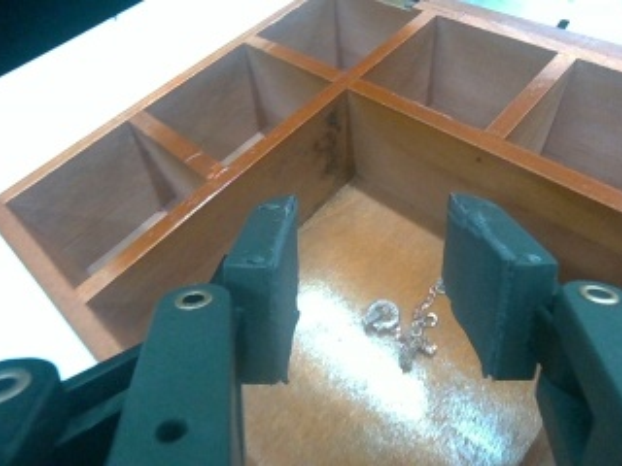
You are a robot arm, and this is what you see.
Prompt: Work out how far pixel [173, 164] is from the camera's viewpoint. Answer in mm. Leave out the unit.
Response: 169

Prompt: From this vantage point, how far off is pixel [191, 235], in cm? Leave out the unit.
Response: 14.6

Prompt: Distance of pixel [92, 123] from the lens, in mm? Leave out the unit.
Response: 267

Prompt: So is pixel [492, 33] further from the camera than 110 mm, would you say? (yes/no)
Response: Yes.

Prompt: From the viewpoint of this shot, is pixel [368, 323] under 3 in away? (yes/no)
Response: No.

